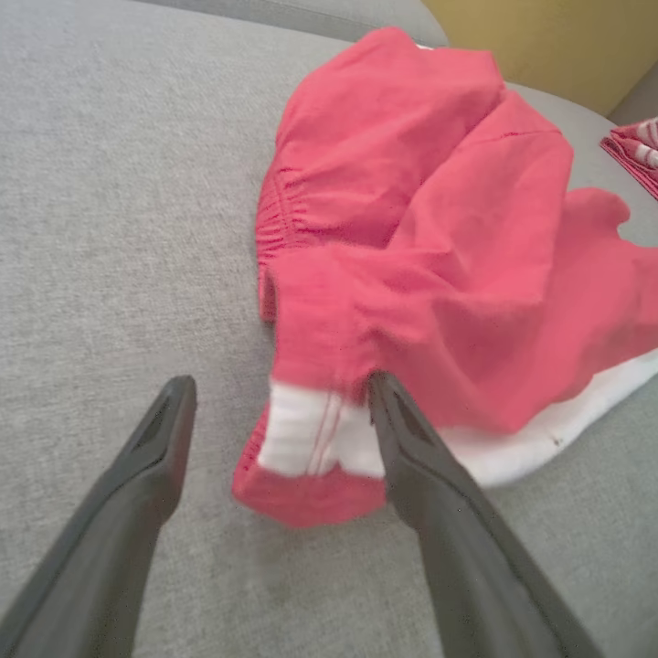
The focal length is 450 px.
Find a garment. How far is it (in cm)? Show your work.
Location: (453, 238)
Edge pixels: (263, 184), (556, 454)
Apparent size = √((556 − 263)² + (454 − 184)²) = 398 px
True size ≈ 16.2 cm
Distance = focal length × true size ÷ apparent size = 450 × 16.2 ÷ 398 = 18.3 cm
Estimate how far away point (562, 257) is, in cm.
22.8
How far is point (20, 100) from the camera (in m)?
0.194
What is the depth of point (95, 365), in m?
0.141
